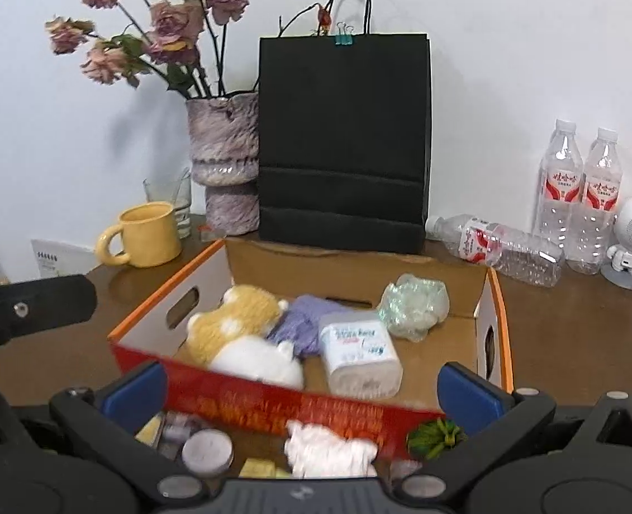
Say the depth of the spot at pixel (393,236). In mm, please. Leave out the unit.
599
Along the viewing direction, how far away is the spot at pixel (46,347) in mm? Leave out the unit.
429
Tell me the distance from the camera to the spot at pixel (101,207). In mm, please. Leave out the unit.
990
